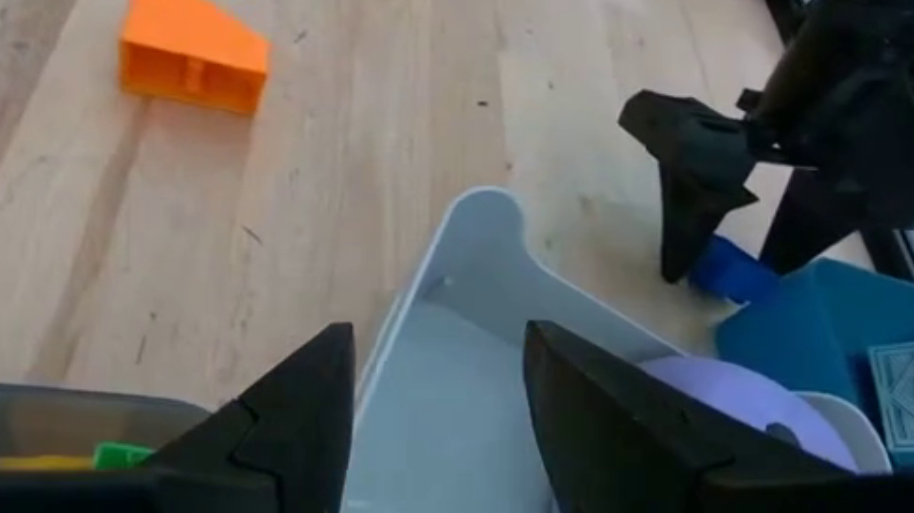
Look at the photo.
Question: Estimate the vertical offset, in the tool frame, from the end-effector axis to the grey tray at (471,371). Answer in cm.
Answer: down by 9.5

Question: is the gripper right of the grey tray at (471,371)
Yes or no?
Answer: no

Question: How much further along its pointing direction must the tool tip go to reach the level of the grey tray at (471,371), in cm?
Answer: 13.8

